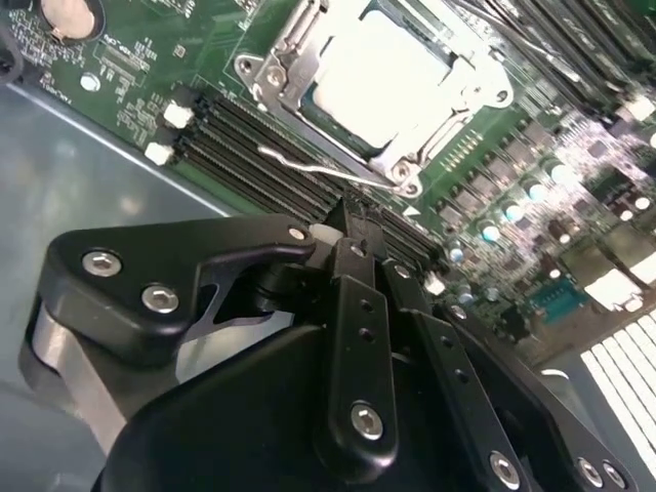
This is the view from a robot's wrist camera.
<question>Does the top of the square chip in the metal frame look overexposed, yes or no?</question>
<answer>Yes</answer>
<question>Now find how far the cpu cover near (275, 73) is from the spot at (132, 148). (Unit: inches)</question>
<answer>3.1</answer>
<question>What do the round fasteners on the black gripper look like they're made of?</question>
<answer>Silvery metal</answer>
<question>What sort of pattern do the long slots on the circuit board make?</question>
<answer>They form rows of dark, parallel stripes.</answer>
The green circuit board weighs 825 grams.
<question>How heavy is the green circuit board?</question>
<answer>825 grams</answer>
